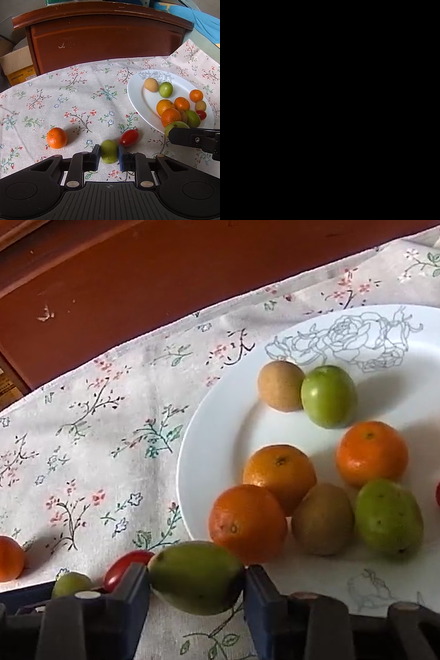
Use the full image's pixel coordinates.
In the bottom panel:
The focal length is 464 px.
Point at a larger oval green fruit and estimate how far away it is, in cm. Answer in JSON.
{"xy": [197, 574], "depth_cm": 13.8}
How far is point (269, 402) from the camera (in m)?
0.253
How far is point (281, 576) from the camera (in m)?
0.189
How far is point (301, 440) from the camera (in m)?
0.241
